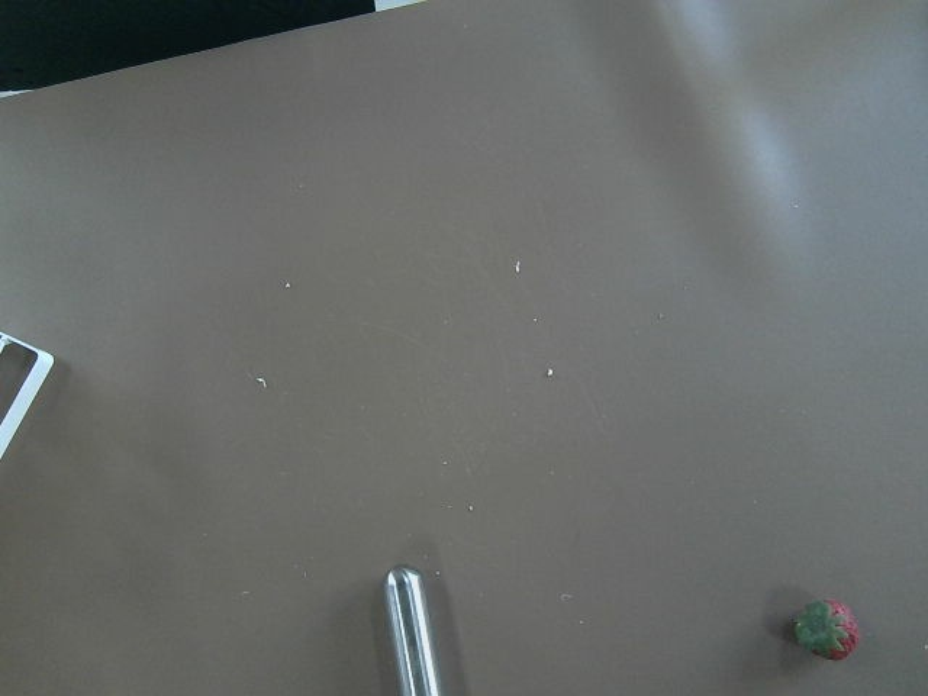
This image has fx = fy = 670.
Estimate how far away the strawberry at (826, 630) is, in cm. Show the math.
True size ≈ 3.1 cm
Edge pixels: (815, 653), (840, 603)
Size in pixels = √((840 − 815)² + (653 − 603)²) = 56 px
Distance = focal length × true size / size in pixels = 670 × 3.1 / 56 = 37.1 cm
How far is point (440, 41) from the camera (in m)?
0.465
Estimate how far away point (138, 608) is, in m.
0.388
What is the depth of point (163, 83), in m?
0.452
